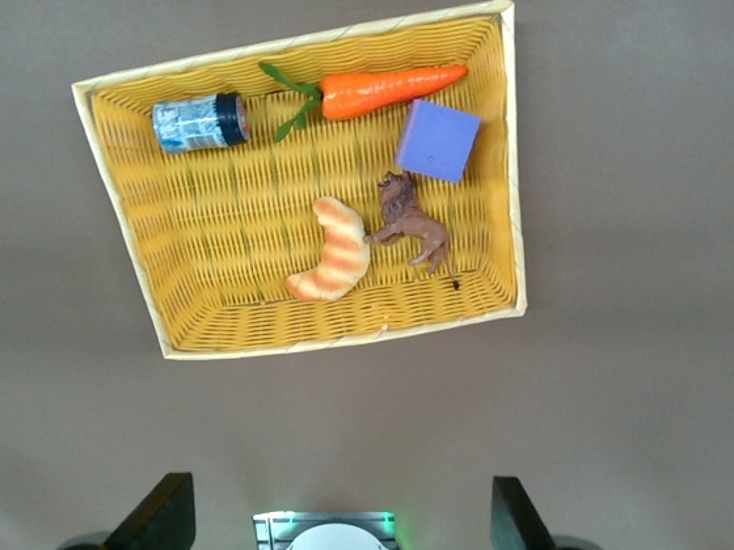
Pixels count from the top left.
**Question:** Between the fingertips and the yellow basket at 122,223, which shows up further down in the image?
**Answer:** the fingertips

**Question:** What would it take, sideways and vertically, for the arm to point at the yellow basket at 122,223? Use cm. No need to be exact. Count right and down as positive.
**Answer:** (-24, -10)

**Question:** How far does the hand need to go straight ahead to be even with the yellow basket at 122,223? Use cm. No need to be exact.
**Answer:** 34

